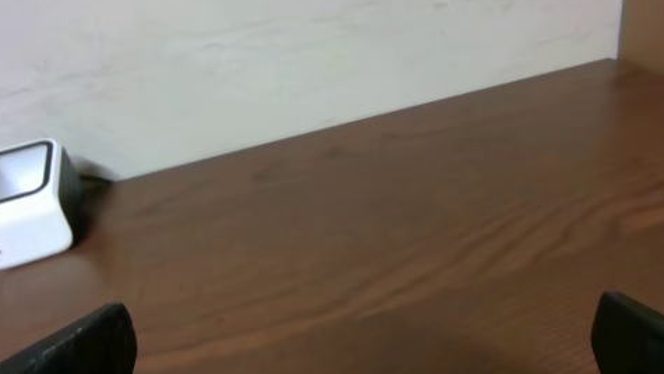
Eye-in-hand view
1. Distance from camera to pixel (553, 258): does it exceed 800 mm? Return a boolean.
False
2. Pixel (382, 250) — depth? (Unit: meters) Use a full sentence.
The range from the camera to pixel (382, 250) is 0.374 m.
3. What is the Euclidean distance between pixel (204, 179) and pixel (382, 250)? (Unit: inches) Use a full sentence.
Pixel (382, 250) lies at a distance from pixel (204, 179) of about 10.5 in.
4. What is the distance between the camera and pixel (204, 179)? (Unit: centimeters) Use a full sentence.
From where the picture was taken, pixel (204, 179) is about 54.7 cm away.
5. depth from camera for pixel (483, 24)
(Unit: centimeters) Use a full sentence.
The distance between the lens and pixel (483, 24) is 57.4 cm.
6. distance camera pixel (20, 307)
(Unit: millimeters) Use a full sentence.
The estimated depth of pixel (20, 307) from the camera is 409 mm.
